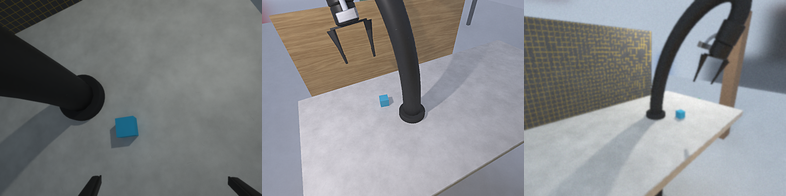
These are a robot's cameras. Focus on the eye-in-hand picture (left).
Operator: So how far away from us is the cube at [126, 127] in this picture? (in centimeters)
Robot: roughly 26.5 cm
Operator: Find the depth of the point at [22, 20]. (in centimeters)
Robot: roughly 58.2 cm
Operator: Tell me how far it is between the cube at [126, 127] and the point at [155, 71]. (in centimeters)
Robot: roughly 12.0 cm
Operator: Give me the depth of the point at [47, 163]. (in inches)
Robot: roughly 12.3 in
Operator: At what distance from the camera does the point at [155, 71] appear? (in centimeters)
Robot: roughly 31.2 cm
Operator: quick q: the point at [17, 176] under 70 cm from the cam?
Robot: yep
